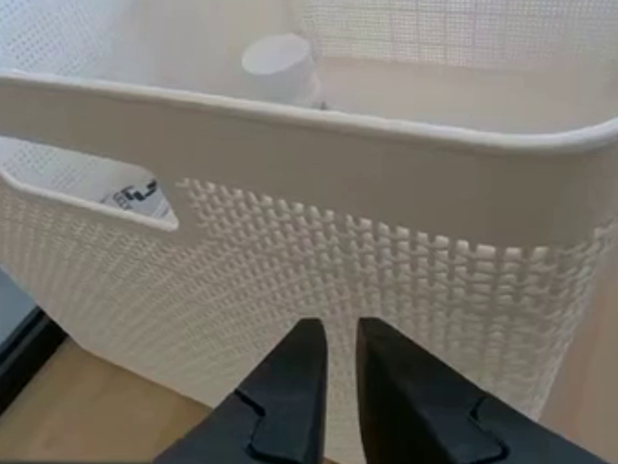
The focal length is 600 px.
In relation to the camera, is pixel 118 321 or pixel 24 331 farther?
pixel 24 331

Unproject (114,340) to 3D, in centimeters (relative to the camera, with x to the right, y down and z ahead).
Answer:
(-9.4, 5.2, 27.8)

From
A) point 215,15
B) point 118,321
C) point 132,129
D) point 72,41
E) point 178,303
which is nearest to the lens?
point 132,129

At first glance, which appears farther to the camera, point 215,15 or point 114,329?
point 215,15

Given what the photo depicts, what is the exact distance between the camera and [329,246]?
12.8cm

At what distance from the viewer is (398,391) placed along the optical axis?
77 mm

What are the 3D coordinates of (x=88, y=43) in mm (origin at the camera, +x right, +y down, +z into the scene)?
(-123, -105, 325)

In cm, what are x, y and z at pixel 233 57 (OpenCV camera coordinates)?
(-5.7, -13.0, 44.5)

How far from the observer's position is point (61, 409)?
0.33 metres

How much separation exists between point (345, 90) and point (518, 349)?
37.0 cm

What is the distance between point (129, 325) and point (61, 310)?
2.23 inches

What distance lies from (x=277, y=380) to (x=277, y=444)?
0.02 meters

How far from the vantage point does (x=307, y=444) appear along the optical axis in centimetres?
6.6

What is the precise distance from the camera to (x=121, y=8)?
33.9 centimetres

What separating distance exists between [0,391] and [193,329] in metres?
0.19

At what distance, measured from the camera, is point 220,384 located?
0.26 metres

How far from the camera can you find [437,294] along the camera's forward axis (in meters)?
0.13

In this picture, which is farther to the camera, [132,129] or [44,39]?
[44,39]

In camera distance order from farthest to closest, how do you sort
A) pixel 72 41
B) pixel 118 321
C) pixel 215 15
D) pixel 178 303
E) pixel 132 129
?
1. pixel 215 15
2. pixel 72 41
3. pixel 118 321
4. pixel 178 303
5. pixel 132 129

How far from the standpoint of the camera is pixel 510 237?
4.16 inches

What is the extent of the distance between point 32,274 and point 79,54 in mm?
134

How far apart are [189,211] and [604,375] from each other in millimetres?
249

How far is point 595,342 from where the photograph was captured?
316 millimetres
